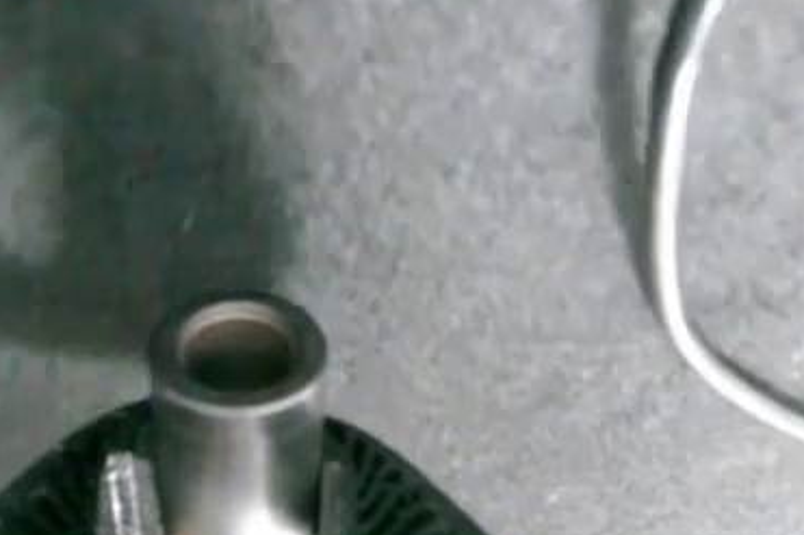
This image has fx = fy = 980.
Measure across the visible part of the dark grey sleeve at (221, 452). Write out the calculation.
Physical size ~ 2.0 cm
Opposite edges: (152, 452), (321, 452)
Size in pixels = 321 - 152 = 169 px
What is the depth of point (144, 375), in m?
0.145
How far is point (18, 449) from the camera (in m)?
0.160
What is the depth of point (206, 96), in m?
0.106
